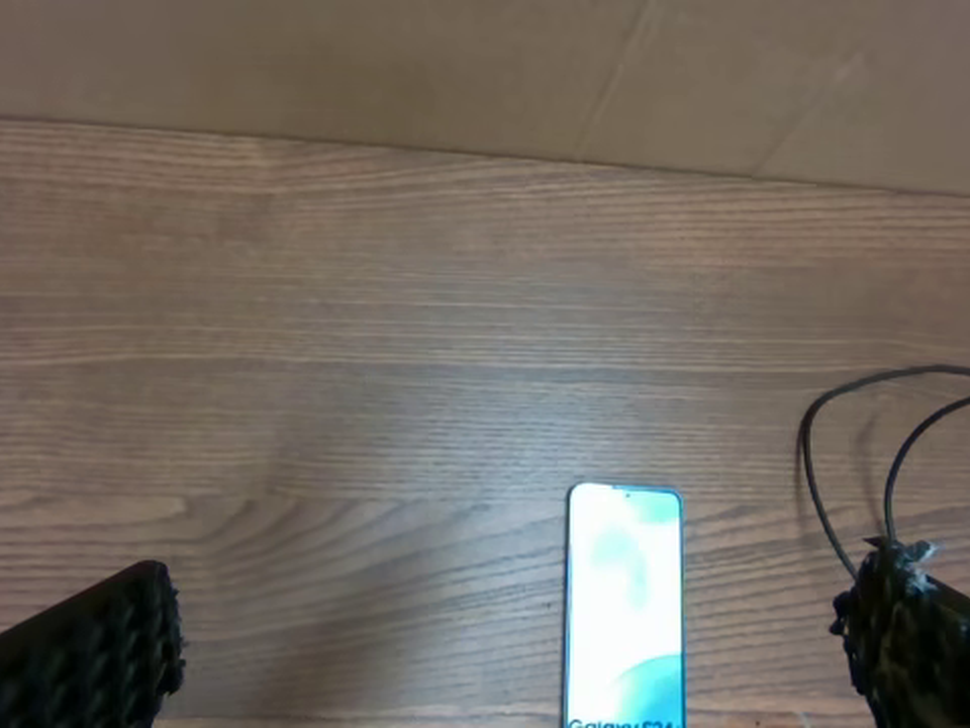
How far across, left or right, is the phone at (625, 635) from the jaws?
Around 8.1 centimeters to the right.
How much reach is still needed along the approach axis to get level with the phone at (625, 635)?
Around 22.1 centimeters to go.
